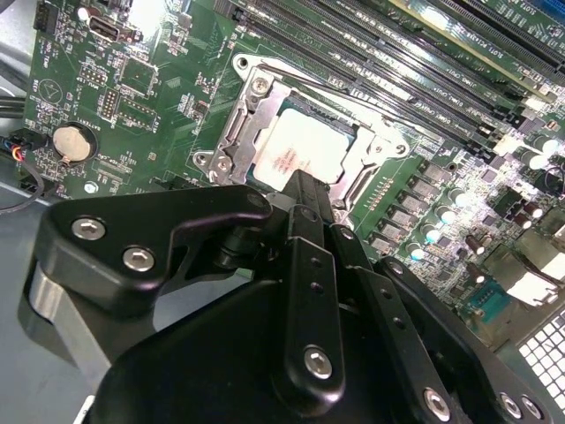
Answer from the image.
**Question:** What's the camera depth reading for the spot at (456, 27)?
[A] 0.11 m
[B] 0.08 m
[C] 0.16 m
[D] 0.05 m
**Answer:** C

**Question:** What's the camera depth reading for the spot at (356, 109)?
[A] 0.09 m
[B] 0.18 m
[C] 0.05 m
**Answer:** B

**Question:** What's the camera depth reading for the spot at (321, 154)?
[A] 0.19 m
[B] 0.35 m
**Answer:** A

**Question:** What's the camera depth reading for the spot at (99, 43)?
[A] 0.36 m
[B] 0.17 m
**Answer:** B

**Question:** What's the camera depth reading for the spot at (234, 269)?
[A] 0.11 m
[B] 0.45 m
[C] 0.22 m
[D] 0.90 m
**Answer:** A

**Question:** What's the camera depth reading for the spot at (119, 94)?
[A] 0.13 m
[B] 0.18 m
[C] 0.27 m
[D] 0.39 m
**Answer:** B

